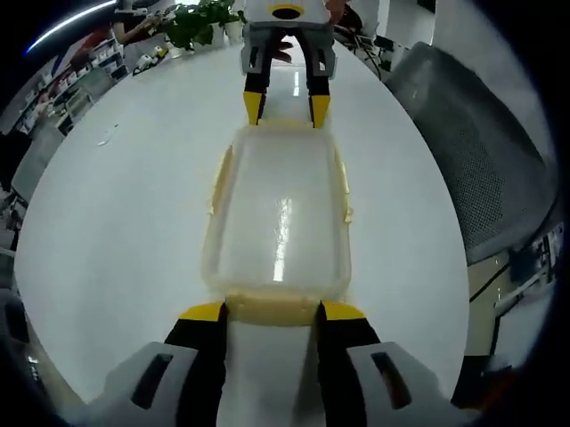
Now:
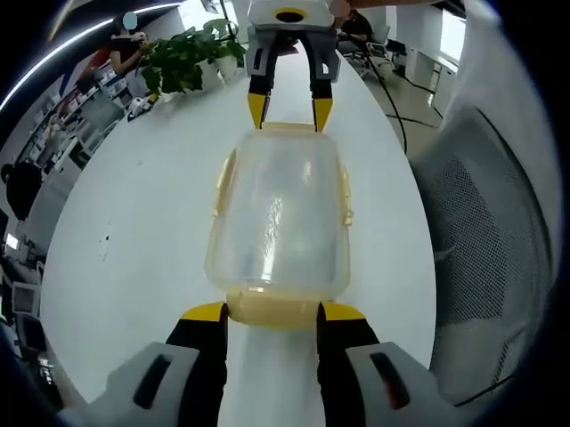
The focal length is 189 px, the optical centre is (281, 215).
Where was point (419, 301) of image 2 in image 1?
[407, 135]
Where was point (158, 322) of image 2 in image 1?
[161, 151]
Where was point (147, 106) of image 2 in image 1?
[155, 60]
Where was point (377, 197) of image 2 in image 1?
[357, 86]
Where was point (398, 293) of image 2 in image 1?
[387, 124]
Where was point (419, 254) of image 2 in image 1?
[397, 114]
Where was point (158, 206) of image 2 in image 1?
[178, 92]
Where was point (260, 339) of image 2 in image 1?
[276, 134]
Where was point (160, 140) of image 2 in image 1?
[175, 71]
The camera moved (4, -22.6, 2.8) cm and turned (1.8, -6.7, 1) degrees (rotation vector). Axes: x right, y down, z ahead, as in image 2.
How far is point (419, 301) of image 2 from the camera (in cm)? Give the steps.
Match in image 1: (407, 135)
Lens distortion: too large to triangulate
Depth by eye ≈ 17.2 cm
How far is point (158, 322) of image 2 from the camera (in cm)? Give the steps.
Match in image 1: (161, 151)
Lens distortion: too large to triangulate
Depth by eye ≈ 19.3 cm
